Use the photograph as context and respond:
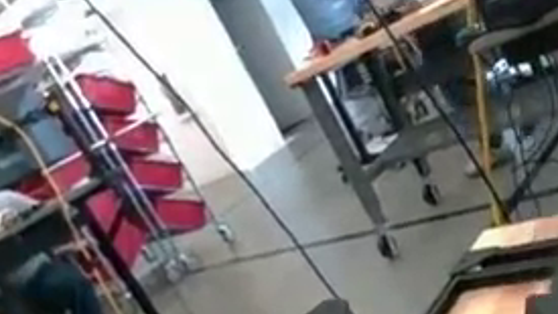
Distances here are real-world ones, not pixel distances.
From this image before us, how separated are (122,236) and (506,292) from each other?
3.15 metres

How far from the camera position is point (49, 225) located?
2983 mm

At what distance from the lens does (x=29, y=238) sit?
9.537 ft

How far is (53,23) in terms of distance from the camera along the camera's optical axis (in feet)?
14.62

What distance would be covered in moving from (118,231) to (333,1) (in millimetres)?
2070

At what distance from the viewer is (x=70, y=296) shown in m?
3.07

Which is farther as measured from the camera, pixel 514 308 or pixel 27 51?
pixel 27 51

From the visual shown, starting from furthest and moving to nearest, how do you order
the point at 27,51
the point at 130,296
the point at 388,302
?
1. the point at 27,51
2. the point at 130,296
3. the point at 388,302

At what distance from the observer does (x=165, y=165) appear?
185.43 inches

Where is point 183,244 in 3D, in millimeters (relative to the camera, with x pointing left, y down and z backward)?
(704, 670, -5117)

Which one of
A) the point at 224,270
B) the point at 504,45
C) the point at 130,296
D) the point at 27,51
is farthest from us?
the point at 224,270

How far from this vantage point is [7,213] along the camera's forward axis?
9.023 feet

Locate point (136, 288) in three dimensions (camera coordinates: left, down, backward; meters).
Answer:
(0.718, 0.685, -3.483)

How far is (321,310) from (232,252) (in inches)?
182.56

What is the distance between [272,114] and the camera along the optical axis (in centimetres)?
572.8

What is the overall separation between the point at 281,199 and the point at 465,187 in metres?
1.79

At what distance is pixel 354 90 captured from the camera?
402.5 centimetres

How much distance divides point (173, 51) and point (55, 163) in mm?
2592

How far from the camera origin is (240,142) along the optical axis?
5.60 meters

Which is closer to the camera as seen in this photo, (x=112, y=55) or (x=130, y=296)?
(x=130, y=296)

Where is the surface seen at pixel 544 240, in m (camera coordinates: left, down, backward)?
(-0.385, 0.119, -0.904)

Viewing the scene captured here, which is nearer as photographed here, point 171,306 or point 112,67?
point 171,306

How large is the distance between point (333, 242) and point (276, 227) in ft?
2.68
